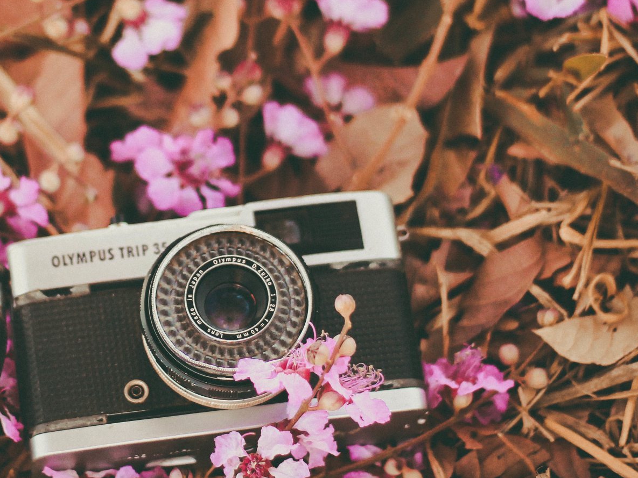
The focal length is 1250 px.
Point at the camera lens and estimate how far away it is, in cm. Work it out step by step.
Location: (222, 311)
Edges: (174, 387), (270, 235)
Apparent size = √((270 − 174)² + (387 − 235)²) = 180 px
Physical size ≈ 5.3 cm
Distance from the camera = focal length × physical size / apparent size = 1250 × 5.3 / 180 = 36.8 cm
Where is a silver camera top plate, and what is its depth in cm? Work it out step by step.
Location: (153, 240)
Edges: (10, 265), (392, 215)
Apparent size = √((392 − 10)² + (265 − 215)²) = 385 px
Physical size ≈ 11.7 cm
Distance from the camera = focal length × physical size / apparent size = 1250 × 11.7 / 385 = 38.0 cm
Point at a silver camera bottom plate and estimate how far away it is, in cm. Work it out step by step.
Location: (202, 432)
Edges: (32, 454), (426, 407)
Apparent size = √((426 − 32)² + (454 − 407)²) = 397 px
Physical size ≈ 12.0 cm
Distance from the camera = focal length × physical size / apparent size = 1250 × 12.0 / 397 = 37.8 cm
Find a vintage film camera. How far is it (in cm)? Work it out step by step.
Location: (194, 325)
Edges: (18, 368), (402, 275)
Apparent size = √((402 − 18)² + (368 − 275)²) = 395 px
Physical size ≈ 12.0 cm
Distance from the camera = focal length × physical size / apparent size = 1250 × 12.0 / 395 = 38.0 cm
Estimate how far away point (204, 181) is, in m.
0.428
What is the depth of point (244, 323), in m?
0.375
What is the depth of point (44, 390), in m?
0.377
